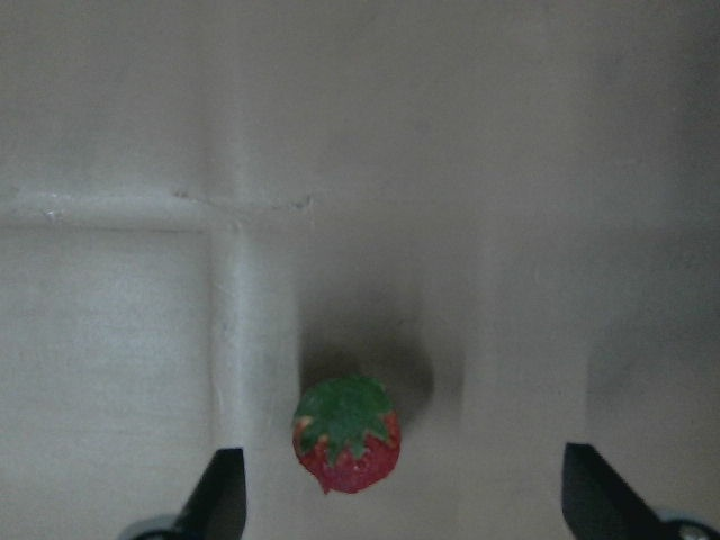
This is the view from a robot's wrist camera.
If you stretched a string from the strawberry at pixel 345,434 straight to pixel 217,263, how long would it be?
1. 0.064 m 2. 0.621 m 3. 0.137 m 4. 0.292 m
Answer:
1.
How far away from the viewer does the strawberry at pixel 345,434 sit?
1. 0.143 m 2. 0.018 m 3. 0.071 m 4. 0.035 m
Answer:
1.
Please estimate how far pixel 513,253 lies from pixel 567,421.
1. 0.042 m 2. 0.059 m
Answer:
2.
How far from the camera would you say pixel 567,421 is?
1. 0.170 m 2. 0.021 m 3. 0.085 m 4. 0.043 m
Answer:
1.
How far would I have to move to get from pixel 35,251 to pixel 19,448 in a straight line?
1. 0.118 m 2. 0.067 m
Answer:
2.
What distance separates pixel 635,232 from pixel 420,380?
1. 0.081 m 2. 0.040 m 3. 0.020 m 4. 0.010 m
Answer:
1.
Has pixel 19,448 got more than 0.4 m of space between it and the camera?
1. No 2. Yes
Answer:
1.
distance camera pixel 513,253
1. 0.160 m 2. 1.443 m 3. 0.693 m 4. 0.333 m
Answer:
1.
